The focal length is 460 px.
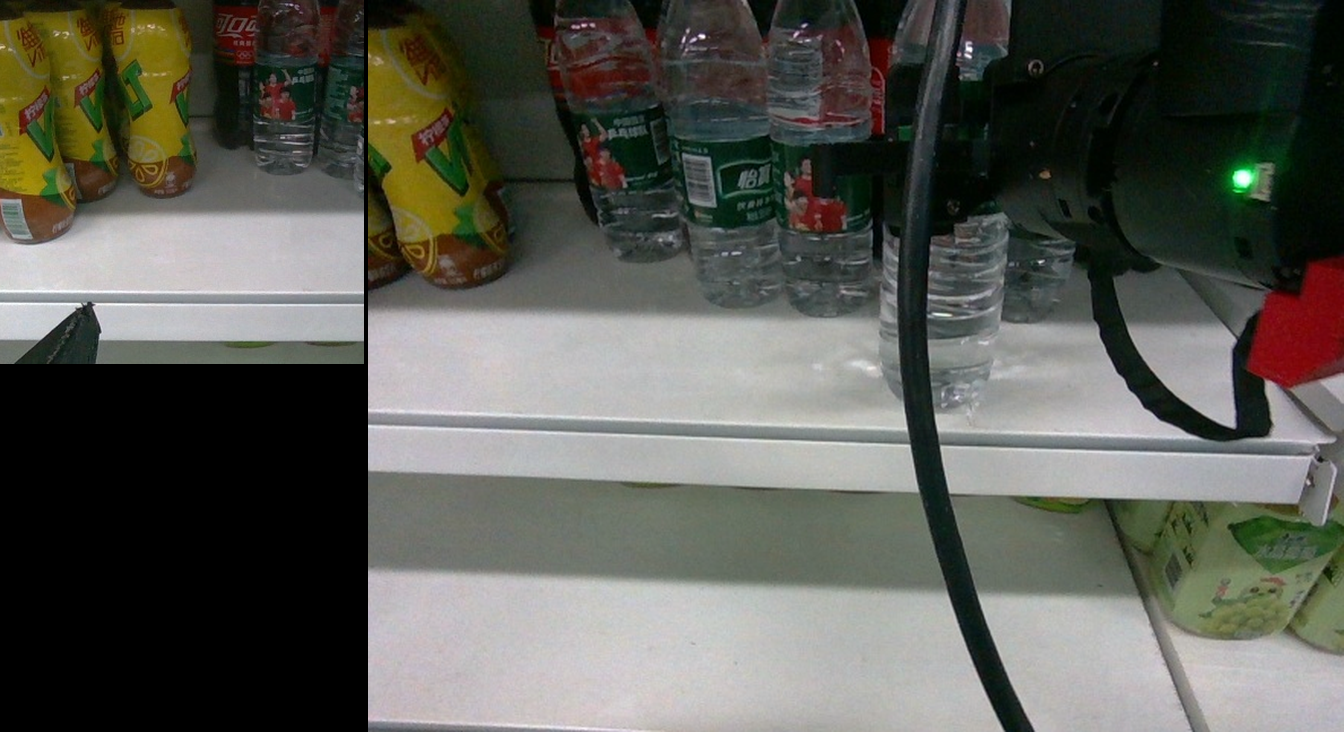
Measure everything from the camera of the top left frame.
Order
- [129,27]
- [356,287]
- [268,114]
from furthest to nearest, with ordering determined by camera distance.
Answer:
1. [268,114]
2. [129,27]
3. [356,287]

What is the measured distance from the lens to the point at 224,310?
0.310 meters

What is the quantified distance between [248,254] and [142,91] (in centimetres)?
16.2

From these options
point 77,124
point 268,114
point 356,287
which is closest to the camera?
point 356,287

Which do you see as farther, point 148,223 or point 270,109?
point 270,109

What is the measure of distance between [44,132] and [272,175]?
0.763 ft

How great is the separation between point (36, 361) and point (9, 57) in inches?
10.99

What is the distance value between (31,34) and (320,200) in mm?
276

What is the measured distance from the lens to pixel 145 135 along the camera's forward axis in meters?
0.416

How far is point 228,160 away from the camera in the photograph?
519 mm

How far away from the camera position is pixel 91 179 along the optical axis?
43.4 cm

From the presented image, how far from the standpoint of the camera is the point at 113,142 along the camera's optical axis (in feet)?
1.534

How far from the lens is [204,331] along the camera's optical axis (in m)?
0.315

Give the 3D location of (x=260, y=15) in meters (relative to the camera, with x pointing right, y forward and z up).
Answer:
(0.073, 0.429, 0.154)

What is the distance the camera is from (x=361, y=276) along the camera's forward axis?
12.51 inches

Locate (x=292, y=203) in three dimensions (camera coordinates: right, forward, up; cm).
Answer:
(10.5, 42.5, -2.0)

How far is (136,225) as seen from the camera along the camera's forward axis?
40.5 centimetres

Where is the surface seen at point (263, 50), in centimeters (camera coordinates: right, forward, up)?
(7.8, 43.4, 12.4)

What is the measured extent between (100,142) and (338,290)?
0.813ft

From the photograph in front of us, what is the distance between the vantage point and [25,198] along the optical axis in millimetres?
363

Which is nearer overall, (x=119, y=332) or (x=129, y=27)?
(x=119, y=332)

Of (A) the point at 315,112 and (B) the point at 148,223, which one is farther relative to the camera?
(A) the point at 315,112

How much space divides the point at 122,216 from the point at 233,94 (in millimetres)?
191
